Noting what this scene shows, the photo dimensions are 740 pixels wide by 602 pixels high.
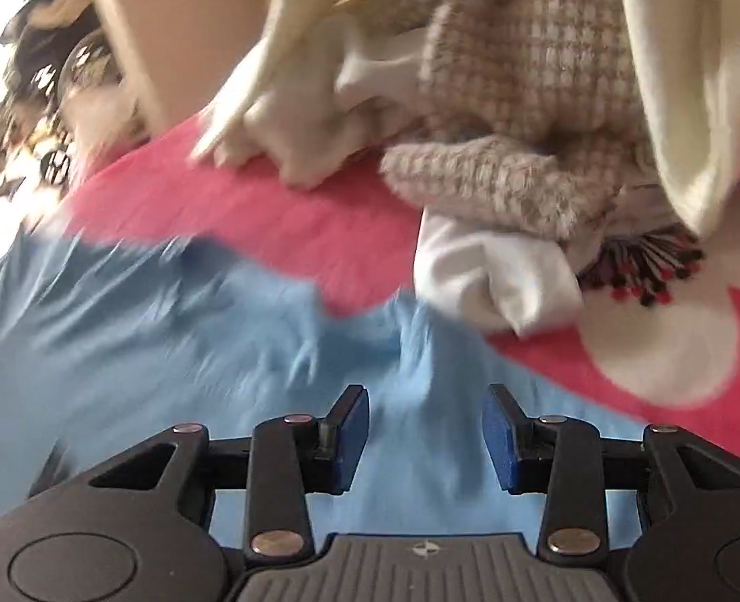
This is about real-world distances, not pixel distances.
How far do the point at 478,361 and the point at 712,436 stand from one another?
0.408 feet

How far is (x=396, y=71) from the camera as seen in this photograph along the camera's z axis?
0.304m

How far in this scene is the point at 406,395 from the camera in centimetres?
24.7

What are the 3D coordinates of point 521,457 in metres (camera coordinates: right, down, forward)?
(0.029, 0.031, 0.091)

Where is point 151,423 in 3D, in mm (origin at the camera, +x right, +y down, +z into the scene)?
(-132, 74, 278)

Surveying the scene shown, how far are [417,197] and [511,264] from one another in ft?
0.262

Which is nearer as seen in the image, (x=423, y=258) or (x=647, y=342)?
(x=647, y=342)

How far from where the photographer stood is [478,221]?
11.62 inches

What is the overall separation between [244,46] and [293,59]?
3.935 feet

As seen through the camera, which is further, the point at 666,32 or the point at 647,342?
the point at 647,342

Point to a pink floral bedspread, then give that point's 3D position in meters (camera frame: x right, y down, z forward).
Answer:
[689,346], at (0.168, 0.026, 0.229)

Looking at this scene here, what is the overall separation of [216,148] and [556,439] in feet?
1.390

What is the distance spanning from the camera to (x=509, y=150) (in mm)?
276

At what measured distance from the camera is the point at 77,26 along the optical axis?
1330 mm

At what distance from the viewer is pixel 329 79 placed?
360 mm

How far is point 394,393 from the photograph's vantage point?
0.251m

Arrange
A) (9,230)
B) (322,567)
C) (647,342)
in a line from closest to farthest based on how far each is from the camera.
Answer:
(322,567) → (647,342) → (9,230)

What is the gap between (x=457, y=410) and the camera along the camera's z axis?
9.10 inches
